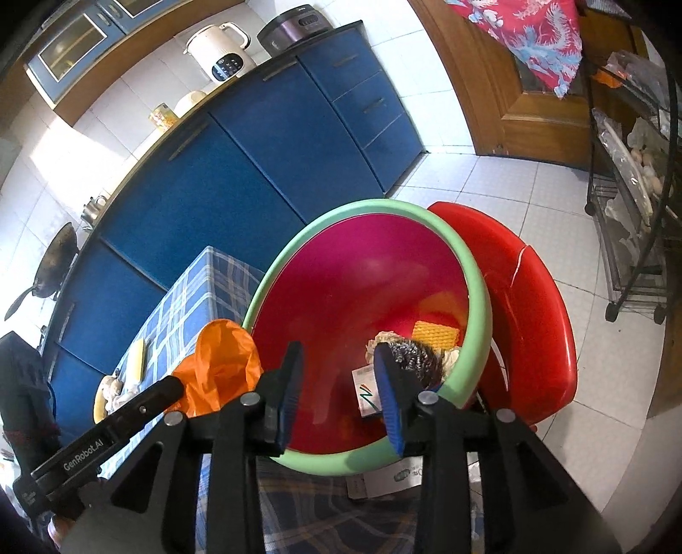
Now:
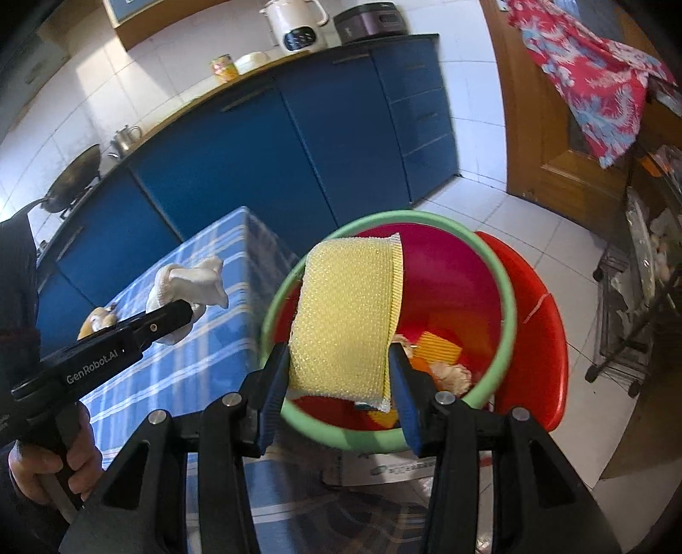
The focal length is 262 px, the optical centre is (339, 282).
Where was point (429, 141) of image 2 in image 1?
[384, 127]
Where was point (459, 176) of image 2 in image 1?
[426, 152]
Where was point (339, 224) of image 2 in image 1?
hidden
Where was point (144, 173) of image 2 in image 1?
[115, 239]
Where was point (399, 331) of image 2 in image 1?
[388, 329]
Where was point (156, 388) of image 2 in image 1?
hidden
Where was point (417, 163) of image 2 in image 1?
[378, 152]
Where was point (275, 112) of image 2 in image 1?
[221, 144]
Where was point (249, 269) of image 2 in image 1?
[216, 307]
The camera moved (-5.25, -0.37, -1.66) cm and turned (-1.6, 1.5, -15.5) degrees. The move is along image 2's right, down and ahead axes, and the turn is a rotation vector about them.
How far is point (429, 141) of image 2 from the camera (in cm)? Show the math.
Match in image 1: (384, 127)
Lens distortion: too large to triangulate
Depth by eye: about 99.0 cm
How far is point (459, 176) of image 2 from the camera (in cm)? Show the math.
Match in image 1: (426, 152)
Lens distortion: too large to triangulate
Depth by eye: about 121.7 cm
